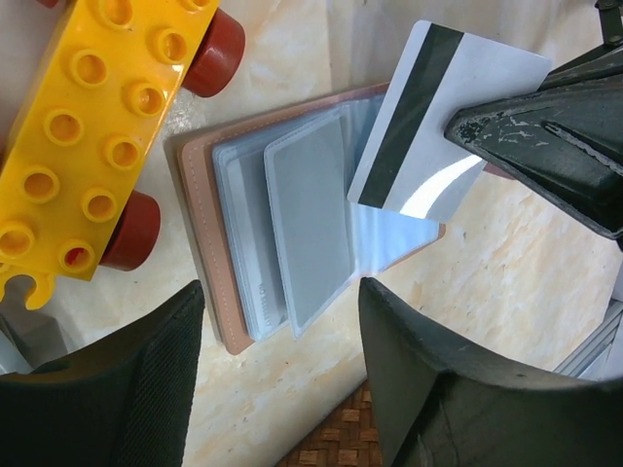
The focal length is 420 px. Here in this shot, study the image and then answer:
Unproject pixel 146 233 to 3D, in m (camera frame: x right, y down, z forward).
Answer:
(-0.052, 0.000, 0.130)

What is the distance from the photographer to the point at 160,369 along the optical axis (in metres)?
0.090

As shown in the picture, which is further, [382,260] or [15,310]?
[382,260]

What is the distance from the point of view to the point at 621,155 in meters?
0.166

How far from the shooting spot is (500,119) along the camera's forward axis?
0.168 metres

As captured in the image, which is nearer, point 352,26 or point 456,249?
point 352,26

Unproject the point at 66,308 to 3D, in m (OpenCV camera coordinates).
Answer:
(-0.090, 0.028, 0.147)

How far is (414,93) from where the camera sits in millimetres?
173

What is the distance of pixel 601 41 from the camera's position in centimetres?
33.4

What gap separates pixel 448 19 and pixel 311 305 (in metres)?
0.162

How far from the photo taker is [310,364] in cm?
24.7

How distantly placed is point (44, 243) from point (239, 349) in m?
0.113

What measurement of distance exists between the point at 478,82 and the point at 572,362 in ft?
1.953

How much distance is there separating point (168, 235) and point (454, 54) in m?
0.130

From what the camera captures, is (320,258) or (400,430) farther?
(320,258)

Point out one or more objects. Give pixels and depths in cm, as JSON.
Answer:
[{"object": "credit card", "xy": [427, 122], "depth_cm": 18.0}, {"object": "yellow toy car", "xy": [89, 127], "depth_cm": 10.7}]

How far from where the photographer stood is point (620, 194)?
17.6 centimetres

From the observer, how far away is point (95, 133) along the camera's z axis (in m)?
0.109
